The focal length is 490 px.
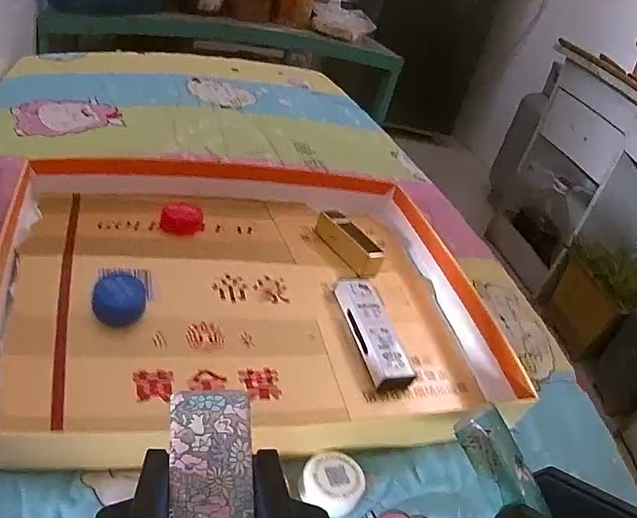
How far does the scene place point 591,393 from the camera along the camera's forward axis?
4.043ft

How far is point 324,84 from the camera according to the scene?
2.473 feet

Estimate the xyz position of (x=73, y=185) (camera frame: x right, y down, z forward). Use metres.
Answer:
(-0.178, -0.060, 0.329)

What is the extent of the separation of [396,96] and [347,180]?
194.4cm

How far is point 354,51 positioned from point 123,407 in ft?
3.40

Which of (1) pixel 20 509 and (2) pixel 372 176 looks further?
(2) pixel 372 176

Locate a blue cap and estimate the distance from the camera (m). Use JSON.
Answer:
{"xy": [118, 298], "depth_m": 0.243}

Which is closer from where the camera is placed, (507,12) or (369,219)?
(369,219)

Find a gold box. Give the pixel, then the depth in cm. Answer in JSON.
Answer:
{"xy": [351, 243], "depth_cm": 35.2}

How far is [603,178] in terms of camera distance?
124.1cm

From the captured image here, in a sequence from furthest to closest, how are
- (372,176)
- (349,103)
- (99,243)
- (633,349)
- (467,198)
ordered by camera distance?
(467,198) → (633,349) → (349,103) → (372,176) → (99,243)

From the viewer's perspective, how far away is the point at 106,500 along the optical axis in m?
0.17

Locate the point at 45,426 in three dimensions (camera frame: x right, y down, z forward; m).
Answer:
(-0.123, 0.075, 0.189)

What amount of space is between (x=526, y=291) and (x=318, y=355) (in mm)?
1419

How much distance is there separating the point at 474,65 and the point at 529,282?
1.22 m

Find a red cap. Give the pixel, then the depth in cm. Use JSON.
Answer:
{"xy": [182, 218], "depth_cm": 32.5}

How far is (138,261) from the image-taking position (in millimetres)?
286

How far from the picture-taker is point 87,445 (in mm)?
166

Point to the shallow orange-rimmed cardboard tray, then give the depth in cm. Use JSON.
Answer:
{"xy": [443, 261], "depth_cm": 36.2}

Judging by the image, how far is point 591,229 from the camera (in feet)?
4.32

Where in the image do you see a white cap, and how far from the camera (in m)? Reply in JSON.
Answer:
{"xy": [333, 476], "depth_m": 0.207}

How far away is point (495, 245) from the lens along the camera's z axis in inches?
65.72
